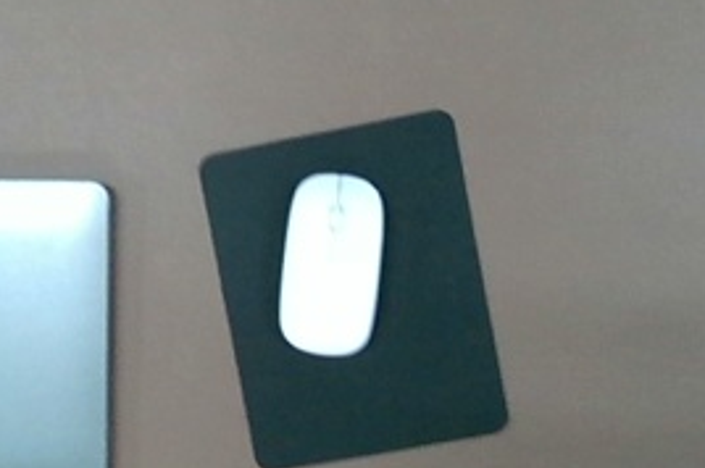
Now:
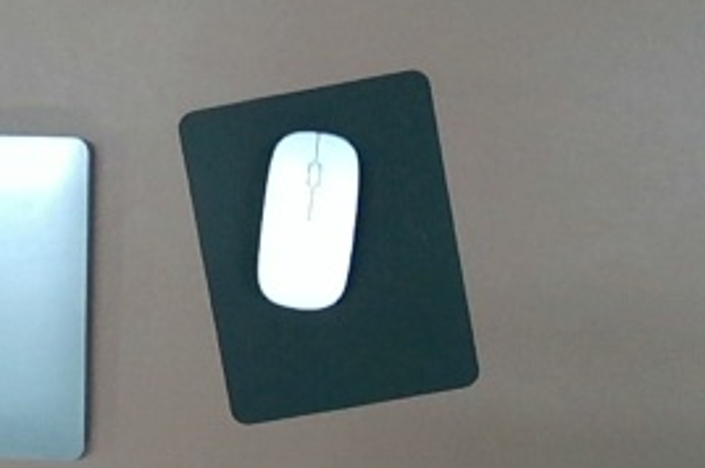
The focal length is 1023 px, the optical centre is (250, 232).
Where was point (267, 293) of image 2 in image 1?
[290, 339]
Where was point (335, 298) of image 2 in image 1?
[360, 344]
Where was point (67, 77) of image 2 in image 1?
[86, 121]
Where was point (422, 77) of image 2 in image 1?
[446, 117]
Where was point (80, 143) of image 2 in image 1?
[100, 188]
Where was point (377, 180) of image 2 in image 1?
[401, 222]
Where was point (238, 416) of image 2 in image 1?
[261, 464]
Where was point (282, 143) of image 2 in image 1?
[303, 185]
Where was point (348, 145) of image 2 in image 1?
[371, 188]
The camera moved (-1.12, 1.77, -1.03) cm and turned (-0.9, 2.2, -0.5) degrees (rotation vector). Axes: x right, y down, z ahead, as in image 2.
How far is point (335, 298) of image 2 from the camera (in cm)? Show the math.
Match in image 1: (360, 344)
Lens distortion: small
Without the rotation = (360, 344) rotated by (0.9, -2.2, 0.5) degrees = (319, 328)
Parallax in y = 328 - 298 = 30 px
Pixels from centre = 328 - 232 = 96 px
Depth = (focal length · move down - pixels from centre · move ahead) / parallax = (1023 · 1.77 - 96 · (-1.03)) / 30 = (1810.71 - (-98.88)) / 30 = 1909.59 / 30 = 63.7 cm
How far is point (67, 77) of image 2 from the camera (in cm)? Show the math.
Match in image 1: (86, 121)
Lens distortion: small
Without the rotation = (86, 121) rotated by (0.9, -2.2, 0.5) degrees = (46, 102)
Parallax in y = 102 - 77 = 25 px
Pixels from centre = 102 - 232 = -130 px
Depth = (focal length · move down - pixels from centre · move ahead) / parallax = (1023 · 1.77 - (-130) · (-1.03)) / 25 = (1810.71 - 133.9) / 25 = 1676.81 / 25 = 67.1 cm
